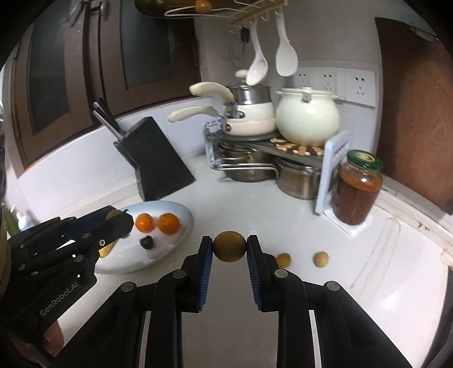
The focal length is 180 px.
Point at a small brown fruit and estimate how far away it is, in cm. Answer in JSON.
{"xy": [228, 245], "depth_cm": 11.1}
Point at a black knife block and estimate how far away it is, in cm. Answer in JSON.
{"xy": [161, 171], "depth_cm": 45.7}
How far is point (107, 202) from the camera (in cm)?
47.8
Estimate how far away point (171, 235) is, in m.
0.35
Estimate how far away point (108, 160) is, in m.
0.45
